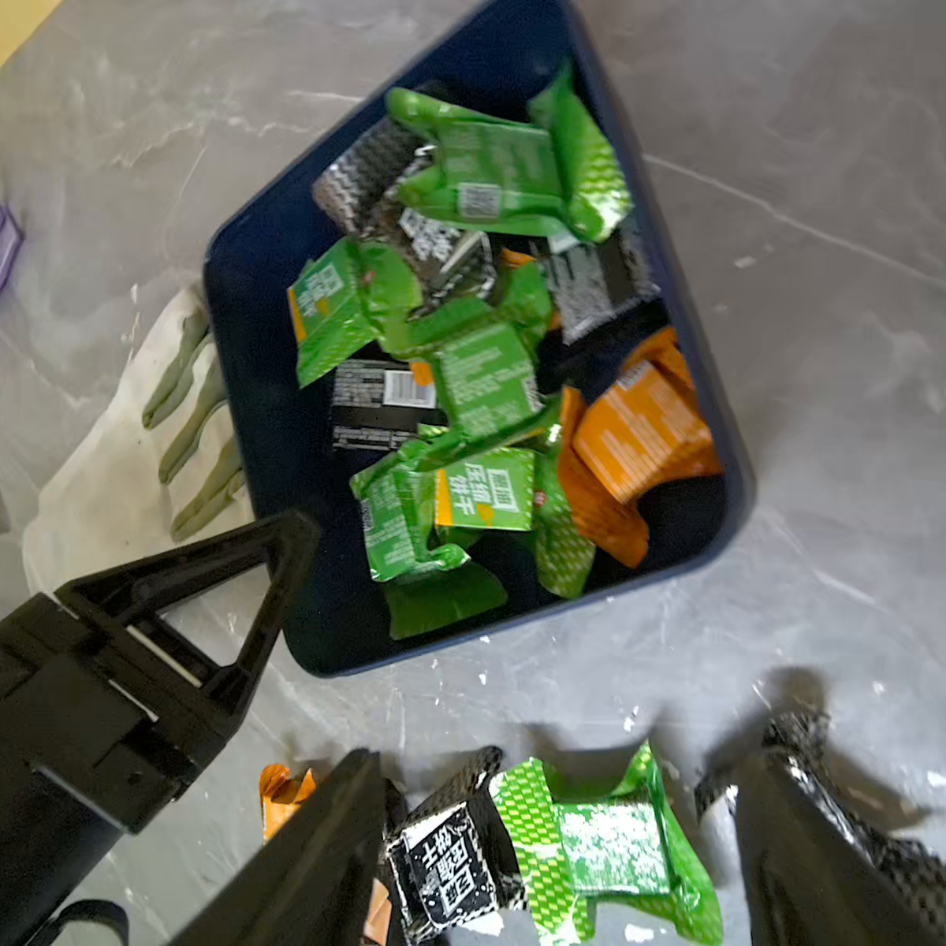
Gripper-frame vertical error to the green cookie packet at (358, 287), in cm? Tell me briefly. Shift 5.2 cm up.
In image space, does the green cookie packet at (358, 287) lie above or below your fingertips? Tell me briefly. The green cookie packet at (358, 287) appears above the fingertips in the image.
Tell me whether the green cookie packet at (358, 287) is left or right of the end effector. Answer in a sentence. To grasp the green cookie packet at (358, 287), the jaws have to slide left.
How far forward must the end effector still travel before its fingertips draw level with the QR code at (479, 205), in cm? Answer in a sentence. Ignoring sideways offset, the QR code at (479, 205) is ahead of the fingertips along the tool axis by 14.5 cm.
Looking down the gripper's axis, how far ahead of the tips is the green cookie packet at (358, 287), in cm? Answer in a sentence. Projected onto the approach axis, the distance from the fingertips to the green cookie packet at (358, 287) comes to 17.9 cm.
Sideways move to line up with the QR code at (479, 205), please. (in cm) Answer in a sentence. To line the gripper up with the QR code at (479, 205), it needs to move 2.4 cm to the left.
